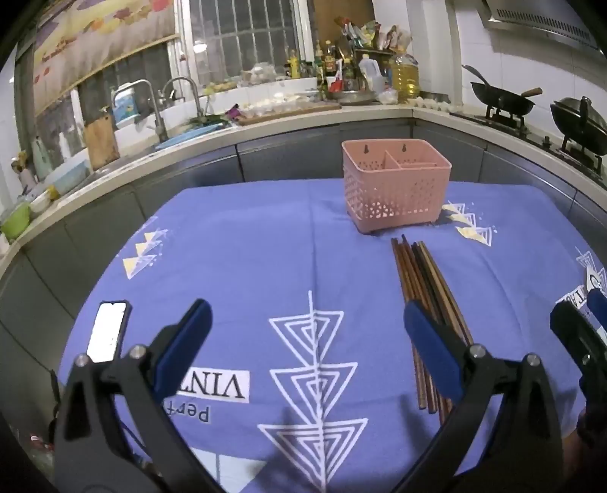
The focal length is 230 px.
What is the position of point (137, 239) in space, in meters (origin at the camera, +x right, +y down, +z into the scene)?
(-0.361, -0.001, 0.404)

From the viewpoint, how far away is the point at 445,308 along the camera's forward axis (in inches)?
9.11

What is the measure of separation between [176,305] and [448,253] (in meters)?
0.39

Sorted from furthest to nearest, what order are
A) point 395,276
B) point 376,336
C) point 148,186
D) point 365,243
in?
point 148,186
point 365,243
point 395,276
point 376,336

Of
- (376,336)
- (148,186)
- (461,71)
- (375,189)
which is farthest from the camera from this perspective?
(461,71)

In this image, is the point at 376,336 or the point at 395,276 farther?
the point at 395,276

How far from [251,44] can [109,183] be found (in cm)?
117.2

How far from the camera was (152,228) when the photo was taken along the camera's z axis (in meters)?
0.43

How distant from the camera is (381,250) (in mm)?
323

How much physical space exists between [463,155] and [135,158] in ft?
4.23

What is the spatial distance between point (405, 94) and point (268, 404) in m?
1.34

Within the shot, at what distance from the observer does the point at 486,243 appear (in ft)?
1.00

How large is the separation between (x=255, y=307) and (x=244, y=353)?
0.200 feet

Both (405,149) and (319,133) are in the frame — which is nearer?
(405,149)

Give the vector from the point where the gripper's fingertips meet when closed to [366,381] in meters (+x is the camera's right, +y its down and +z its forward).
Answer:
(0.057, 0.101, 0.060)

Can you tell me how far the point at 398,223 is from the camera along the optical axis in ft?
1.16

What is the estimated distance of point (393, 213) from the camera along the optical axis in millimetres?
340

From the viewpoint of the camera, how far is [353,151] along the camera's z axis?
1.182ft

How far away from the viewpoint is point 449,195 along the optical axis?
0.44m

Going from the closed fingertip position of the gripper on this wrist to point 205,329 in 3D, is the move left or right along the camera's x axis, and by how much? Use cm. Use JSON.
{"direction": "left", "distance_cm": 4.6}

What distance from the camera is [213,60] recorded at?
979 mm

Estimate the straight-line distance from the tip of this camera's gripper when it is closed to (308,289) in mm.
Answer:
154

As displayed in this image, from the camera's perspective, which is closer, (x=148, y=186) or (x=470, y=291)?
(x=470, y=291)

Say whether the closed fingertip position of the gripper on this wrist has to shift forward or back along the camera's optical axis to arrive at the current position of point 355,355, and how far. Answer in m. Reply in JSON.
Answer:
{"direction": "forward", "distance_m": 0.083}

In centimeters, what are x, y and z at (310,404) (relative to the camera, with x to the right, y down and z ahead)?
(0.3, 15.3, 17.8)

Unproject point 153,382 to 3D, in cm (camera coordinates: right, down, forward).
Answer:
(-5.1, 4.7, 5.4)

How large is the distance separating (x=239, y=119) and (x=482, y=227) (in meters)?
0.84
